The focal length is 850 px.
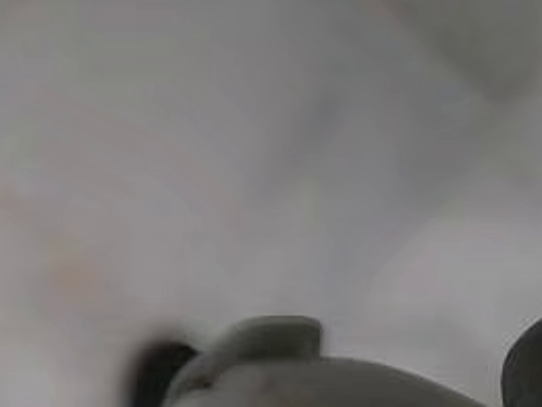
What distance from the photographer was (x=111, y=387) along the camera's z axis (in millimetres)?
568

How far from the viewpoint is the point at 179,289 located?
0.58m

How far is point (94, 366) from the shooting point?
56.8 cm

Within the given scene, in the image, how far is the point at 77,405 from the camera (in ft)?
1.85

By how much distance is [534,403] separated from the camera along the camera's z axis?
0.319 ft

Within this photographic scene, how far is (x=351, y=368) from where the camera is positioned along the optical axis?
220 millimetres

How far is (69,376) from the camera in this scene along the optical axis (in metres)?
0.56

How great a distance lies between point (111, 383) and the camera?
0.57 meters
